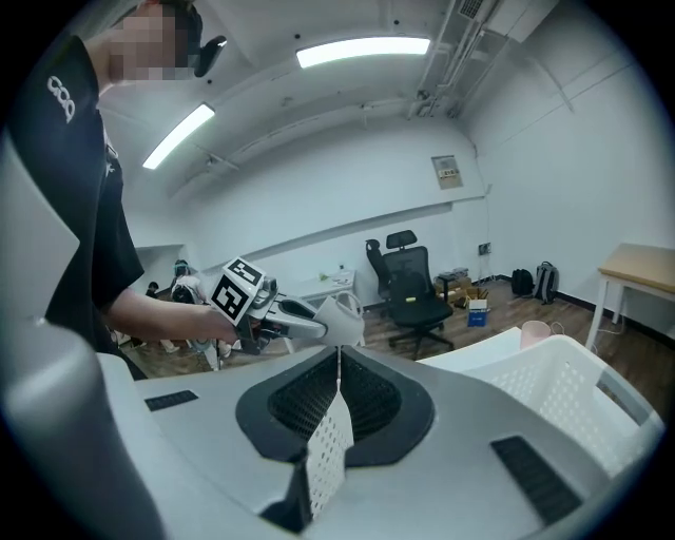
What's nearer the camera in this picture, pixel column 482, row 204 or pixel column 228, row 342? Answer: Pixel column 228, row 342.
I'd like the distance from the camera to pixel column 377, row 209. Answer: Approx. 2.25 m.
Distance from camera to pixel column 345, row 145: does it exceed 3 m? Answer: Nope.
